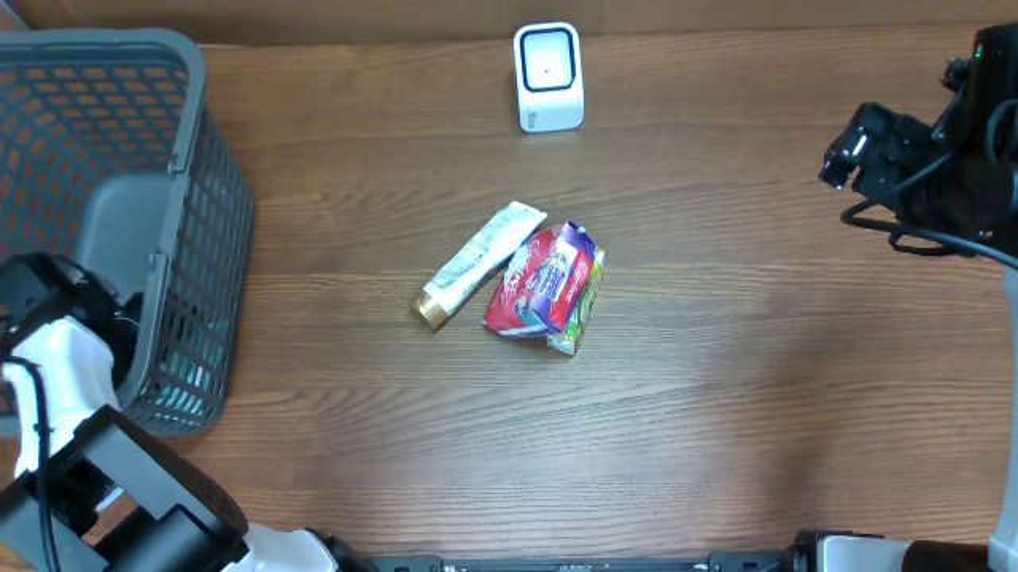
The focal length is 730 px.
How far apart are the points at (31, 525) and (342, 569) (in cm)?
31.4
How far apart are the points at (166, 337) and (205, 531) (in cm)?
37.2
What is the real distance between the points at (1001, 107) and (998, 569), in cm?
27.0
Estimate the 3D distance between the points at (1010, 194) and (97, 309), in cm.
69.0
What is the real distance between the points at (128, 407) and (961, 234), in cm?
81.9
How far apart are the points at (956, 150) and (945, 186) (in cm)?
3.3
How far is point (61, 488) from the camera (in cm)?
45.7
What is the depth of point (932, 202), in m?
0.500
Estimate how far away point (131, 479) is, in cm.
44.3
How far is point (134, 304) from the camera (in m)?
0.778
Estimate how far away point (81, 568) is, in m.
0.436
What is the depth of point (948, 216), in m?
0.503
